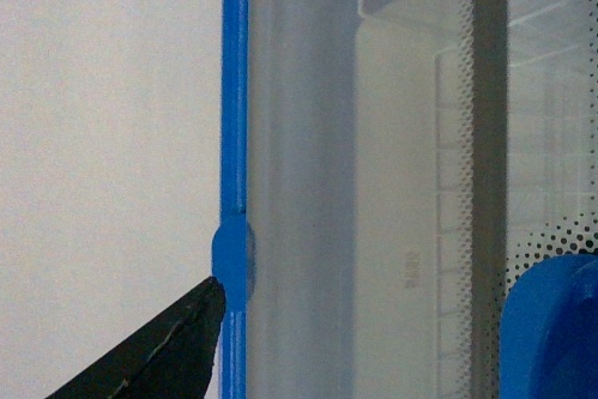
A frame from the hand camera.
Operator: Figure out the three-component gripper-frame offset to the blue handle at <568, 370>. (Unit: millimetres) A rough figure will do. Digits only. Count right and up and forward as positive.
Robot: 31, -8, -12
